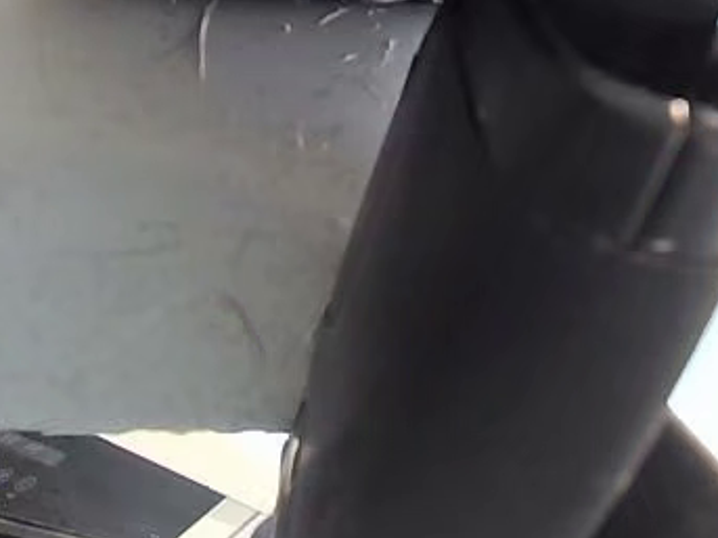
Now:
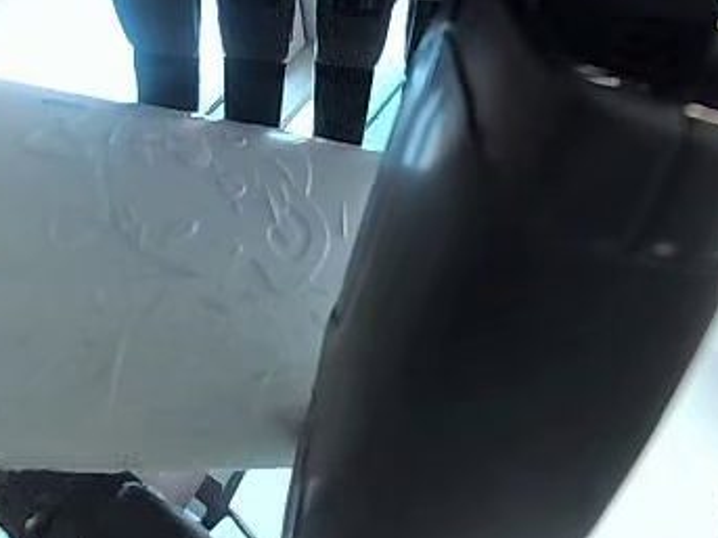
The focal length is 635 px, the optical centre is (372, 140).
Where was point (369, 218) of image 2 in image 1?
on the gripper
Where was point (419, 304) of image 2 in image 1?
on the gripper
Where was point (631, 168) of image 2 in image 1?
on the gripper
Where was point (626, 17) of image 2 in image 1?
on the gripper
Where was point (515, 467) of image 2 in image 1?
on the gripper
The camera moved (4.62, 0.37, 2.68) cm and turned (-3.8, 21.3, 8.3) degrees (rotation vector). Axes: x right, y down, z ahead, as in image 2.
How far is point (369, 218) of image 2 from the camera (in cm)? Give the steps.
Same point in image 1: it moves with the camera, so can't triangulate
Estimated depth ≈ 6.8 cm
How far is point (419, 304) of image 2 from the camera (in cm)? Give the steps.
Same point in image 1: it moves with the camera, so can't triangulate
Estimated depth ≈ 6.0 cm
